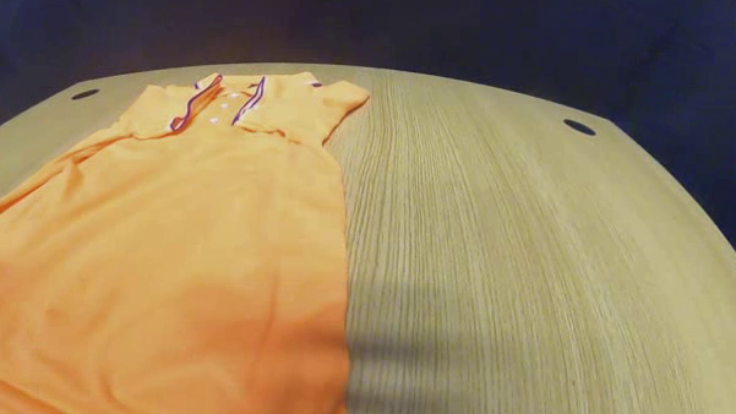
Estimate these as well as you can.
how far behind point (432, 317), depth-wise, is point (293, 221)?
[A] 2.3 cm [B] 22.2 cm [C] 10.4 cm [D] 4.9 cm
[D] 4.9 cm
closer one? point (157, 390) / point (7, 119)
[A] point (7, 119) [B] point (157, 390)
[B] point (157, 390)
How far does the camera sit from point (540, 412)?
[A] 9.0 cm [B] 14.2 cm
[B] 14.2 cm
